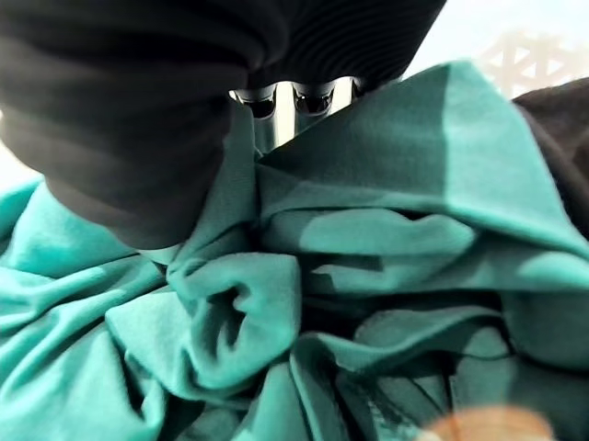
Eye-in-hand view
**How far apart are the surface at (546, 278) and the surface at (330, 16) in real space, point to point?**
94 mm

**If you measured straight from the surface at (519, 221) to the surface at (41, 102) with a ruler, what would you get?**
127 mm

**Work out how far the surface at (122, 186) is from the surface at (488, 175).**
107 mm

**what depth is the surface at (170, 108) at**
69 mm

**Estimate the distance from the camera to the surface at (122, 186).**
79 mm

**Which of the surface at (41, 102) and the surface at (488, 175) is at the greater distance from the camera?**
The surface at (488, 175)

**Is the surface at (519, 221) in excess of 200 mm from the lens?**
No

